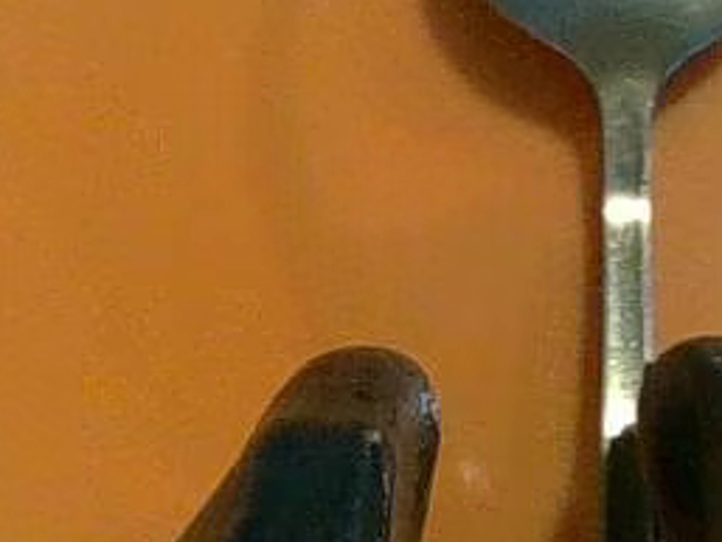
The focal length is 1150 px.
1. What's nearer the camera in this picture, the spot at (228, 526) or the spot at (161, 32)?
the spot at (228, 526)
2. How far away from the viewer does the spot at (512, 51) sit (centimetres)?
12.2 cm
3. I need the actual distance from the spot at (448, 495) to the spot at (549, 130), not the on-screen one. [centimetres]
3.9 cm
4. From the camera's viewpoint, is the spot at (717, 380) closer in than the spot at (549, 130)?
yes
